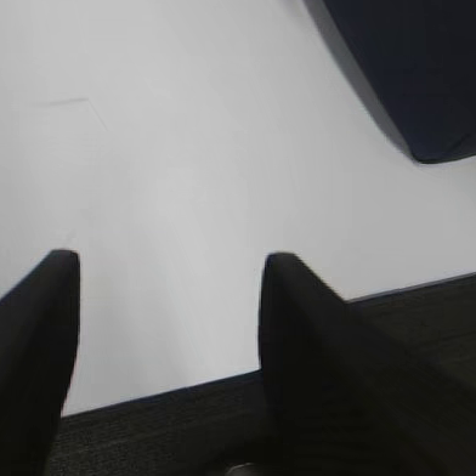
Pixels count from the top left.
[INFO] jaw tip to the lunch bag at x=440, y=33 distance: 28cm
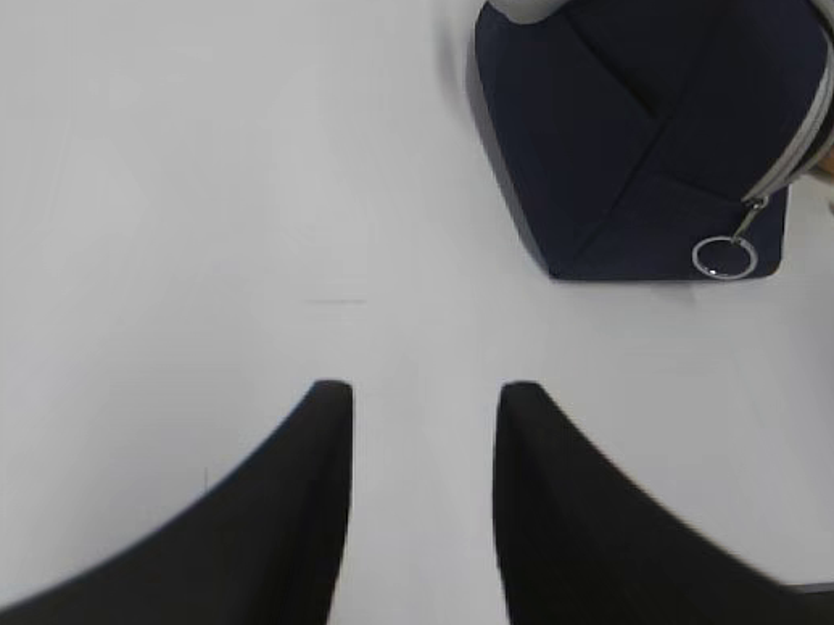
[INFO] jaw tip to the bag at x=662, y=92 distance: 27cm
